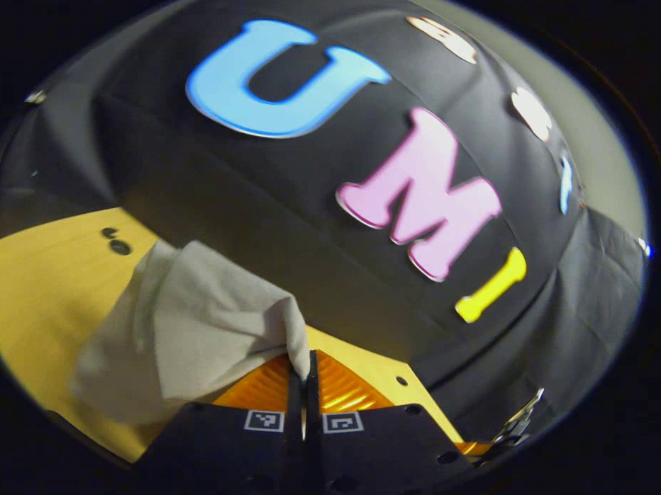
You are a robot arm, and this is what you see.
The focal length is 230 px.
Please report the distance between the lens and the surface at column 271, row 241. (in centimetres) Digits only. 42.7
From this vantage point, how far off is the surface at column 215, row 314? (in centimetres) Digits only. 10.5
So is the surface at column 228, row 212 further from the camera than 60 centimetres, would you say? No
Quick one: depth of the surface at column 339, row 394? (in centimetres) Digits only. 8.0
